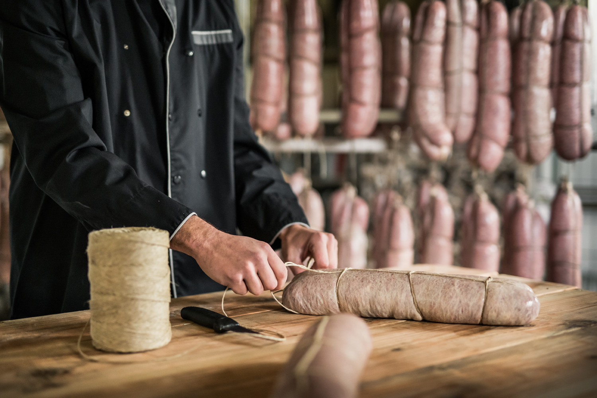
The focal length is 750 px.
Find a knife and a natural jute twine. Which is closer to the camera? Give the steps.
Knife: at (212, 320), depth ~ 101.4 cm
Natural jute twine: at (129, 289), depth ~ 90.2 cm
Comparison: 90.2 < 101.4
Closer to the camera: natural jute twine
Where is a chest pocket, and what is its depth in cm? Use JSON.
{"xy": [212, 37], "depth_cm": 138.4}
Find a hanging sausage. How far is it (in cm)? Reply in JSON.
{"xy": [574, 88], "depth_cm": 187.7}
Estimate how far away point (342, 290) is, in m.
1.08
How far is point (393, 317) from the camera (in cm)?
106.3
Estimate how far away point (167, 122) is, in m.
1.29
